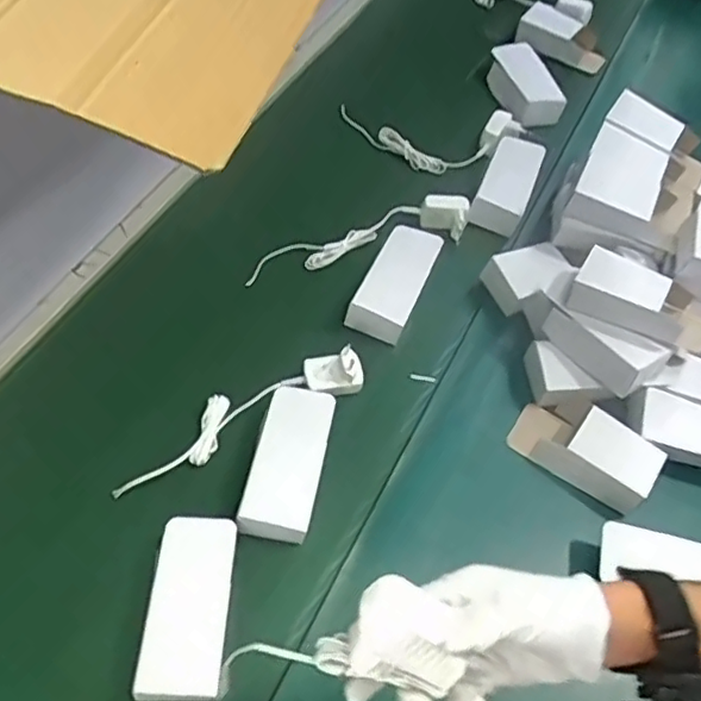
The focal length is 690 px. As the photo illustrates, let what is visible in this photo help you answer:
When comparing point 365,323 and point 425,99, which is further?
point 425,99

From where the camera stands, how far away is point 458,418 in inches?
29.85

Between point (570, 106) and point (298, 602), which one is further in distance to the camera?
point (570, 106)

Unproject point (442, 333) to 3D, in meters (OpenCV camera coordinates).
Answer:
(0.106, -0.019, 0.791)

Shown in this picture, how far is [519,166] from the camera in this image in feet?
3.07

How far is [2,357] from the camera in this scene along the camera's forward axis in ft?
2.36

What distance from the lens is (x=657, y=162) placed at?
831 millimetres

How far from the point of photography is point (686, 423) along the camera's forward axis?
29.40 inches

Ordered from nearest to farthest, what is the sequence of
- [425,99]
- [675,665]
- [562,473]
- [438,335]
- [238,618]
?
[675,665] < [238,618] < [562,473] < [438,335] < [425,99]

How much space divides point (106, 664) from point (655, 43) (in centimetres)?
133.8

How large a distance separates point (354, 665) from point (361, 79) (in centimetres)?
116.4

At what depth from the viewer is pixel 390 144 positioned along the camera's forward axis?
964mm

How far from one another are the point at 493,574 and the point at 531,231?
58.8cm

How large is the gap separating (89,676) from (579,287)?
0.58 m

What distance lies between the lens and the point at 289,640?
596 millimetres

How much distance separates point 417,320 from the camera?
31.07 inches

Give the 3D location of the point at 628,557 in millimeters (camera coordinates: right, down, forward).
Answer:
(265, 197, 645)

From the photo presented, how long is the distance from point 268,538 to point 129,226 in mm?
434

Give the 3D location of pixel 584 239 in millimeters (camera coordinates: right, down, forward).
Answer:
(285, -134, 831)

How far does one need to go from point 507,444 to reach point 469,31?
0.74m

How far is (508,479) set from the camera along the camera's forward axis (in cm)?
73.2

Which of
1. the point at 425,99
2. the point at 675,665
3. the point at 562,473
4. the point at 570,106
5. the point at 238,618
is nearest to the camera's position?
the point at 675,665

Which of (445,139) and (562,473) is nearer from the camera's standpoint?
(562,473)
